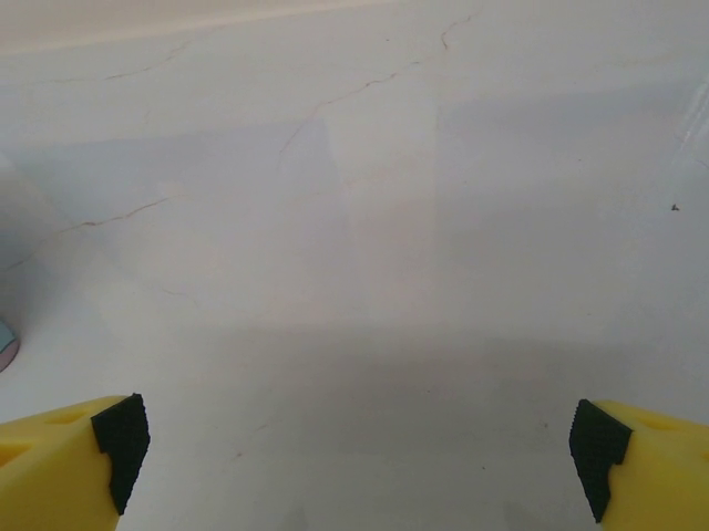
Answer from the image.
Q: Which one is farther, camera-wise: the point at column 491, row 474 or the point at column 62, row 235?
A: the point at column 62, row 235
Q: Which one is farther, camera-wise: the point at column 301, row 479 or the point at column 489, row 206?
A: the point at column 489, row 206
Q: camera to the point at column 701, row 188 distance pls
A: roughly 19.7 cm
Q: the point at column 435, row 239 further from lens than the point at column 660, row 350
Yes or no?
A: yes
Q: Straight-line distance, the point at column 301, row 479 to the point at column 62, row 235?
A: roughly 19.2 cm
